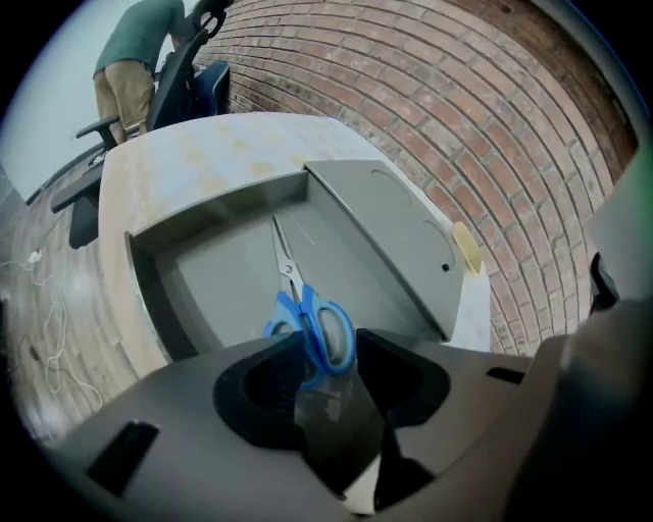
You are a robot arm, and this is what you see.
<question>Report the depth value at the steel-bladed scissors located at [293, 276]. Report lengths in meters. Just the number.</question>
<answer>0.132</answer>
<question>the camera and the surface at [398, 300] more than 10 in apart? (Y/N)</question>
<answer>N</answer>
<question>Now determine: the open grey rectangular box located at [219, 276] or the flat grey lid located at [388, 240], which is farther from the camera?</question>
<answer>flat grey lid</answer>
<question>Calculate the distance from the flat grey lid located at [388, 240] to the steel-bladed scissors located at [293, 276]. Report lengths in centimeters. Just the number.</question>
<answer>9.9</answer>
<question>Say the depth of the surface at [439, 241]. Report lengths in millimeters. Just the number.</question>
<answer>199</answer>
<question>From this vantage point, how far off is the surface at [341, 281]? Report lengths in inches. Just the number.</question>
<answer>5.9</answer>
